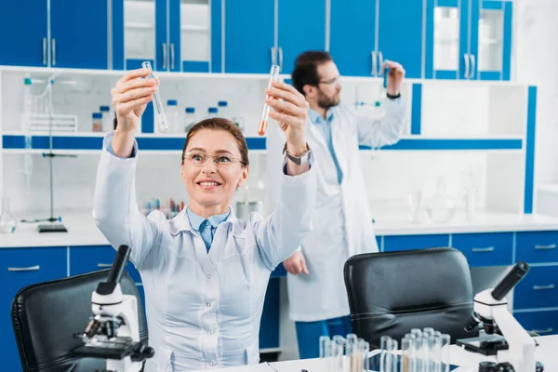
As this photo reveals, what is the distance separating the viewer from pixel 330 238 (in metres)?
3.03

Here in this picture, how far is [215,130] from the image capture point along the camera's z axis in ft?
5.70

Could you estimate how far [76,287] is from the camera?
1684 millimetres

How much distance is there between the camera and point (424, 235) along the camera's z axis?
11.7 feet

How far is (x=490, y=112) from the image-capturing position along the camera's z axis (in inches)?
170

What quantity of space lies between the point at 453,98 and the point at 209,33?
1709mm

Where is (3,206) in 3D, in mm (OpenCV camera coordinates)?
(-1383, 105, 3488)

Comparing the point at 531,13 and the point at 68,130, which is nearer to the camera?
the point at 68,130

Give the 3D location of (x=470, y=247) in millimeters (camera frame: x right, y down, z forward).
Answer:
(1003, 325, 3652)

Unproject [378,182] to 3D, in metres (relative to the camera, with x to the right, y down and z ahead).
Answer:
(0.62, -0.02, 4.34)

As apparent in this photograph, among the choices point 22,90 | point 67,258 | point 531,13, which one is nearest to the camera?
point 67,258

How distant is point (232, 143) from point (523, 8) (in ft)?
11.7

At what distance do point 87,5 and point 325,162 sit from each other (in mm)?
1474

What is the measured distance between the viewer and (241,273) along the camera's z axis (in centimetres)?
175

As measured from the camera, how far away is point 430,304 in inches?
82.4

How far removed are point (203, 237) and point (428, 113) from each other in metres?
2.96

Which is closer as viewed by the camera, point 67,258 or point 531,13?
point 67,258

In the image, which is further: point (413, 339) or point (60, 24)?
point (60, 24)

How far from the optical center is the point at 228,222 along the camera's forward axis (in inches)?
70.0

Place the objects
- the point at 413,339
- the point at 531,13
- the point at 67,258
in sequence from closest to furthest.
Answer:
the point at 413,339 < the point at 67,258 < the point at 531,13

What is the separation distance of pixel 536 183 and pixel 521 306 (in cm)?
130

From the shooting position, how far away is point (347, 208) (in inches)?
119

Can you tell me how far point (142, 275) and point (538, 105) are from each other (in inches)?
133
